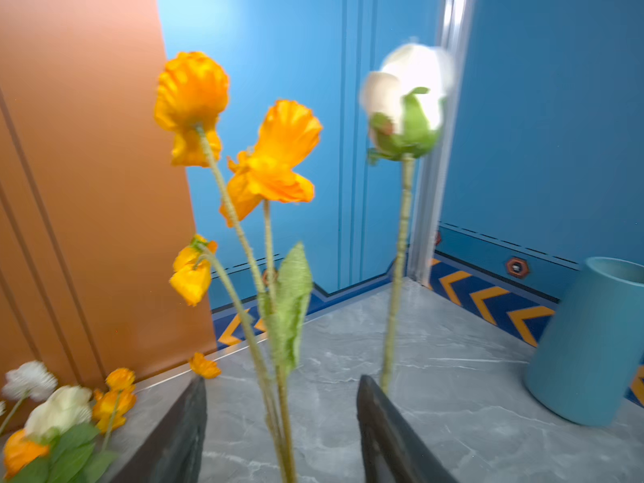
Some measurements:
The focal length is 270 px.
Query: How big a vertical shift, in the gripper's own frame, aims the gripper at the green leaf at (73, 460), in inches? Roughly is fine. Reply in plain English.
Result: According to the wrist camera, the green leaf at (73, 460) sits relative to the claw's center line at 11 inches down.
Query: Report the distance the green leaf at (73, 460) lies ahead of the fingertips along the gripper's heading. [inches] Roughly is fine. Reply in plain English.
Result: To be level with the green leaf at (73, 460), the gripper must still advance 5 inches.
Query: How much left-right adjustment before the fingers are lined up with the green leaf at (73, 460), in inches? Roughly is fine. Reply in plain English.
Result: Relative to the jaws, the side-to-side position of the green leaf at (73, 460) is 10 inches to the left.
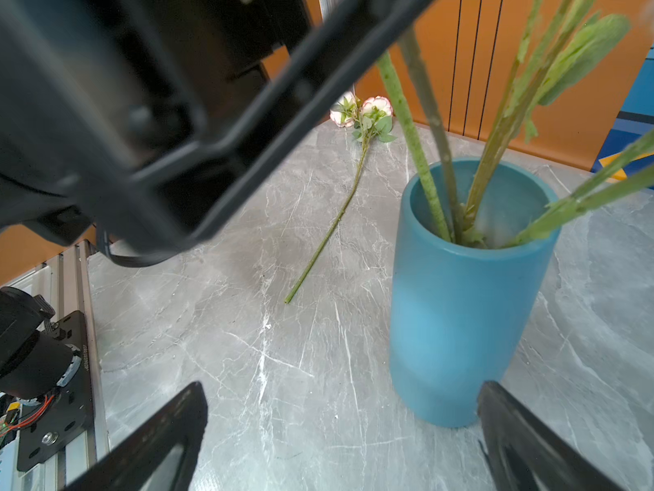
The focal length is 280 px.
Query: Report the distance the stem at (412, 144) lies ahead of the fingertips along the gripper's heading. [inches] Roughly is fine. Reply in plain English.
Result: To be level with the stem at (412, 144), the gripper must still advance 3 inches.
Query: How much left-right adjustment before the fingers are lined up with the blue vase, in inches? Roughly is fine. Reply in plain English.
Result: Relative to the jaws, the side-to-side position of the blue vase is 2 inches to the right.
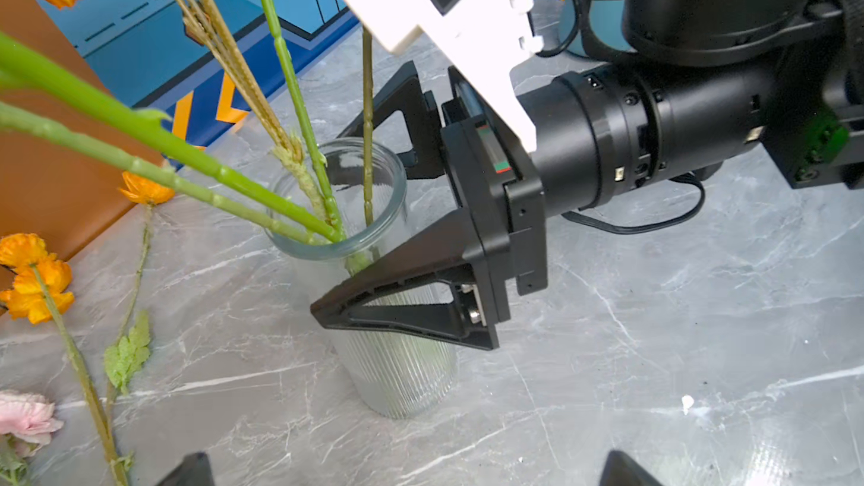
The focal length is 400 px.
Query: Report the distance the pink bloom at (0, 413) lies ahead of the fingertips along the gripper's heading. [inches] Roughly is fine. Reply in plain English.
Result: To be level with the pink bloom at (0, 413), the gripper must still advance 7 inches.
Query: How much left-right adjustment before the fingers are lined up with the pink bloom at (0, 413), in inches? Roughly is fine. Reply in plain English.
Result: Relative to the jaws, the side-to-side position of the pink bloom at (0, 413) is 13 inches to the left.
